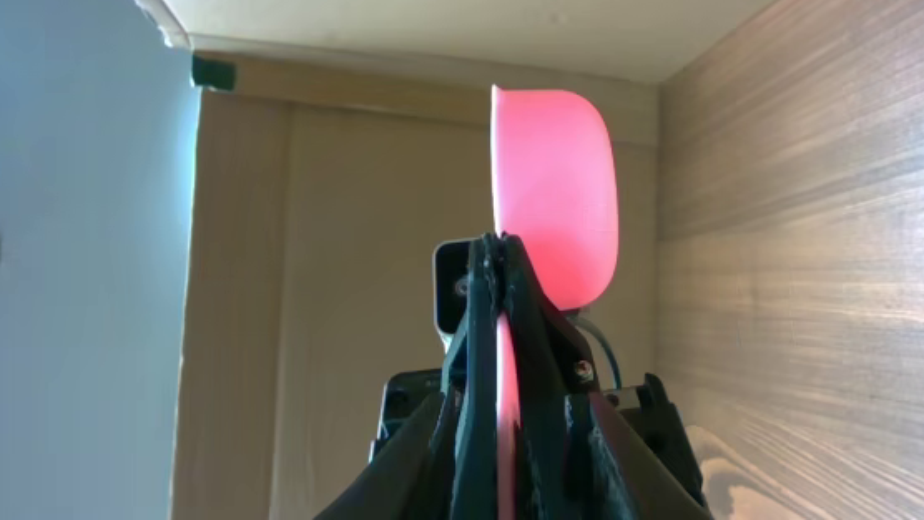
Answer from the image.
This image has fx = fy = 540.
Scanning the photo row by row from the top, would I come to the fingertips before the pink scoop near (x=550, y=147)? no
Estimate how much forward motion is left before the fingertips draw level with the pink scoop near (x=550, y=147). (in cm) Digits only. 6.9
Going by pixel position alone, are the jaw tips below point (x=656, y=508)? no
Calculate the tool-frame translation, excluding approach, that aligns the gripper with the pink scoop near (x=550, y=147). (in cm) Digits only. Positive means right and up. 0.9, 2.9
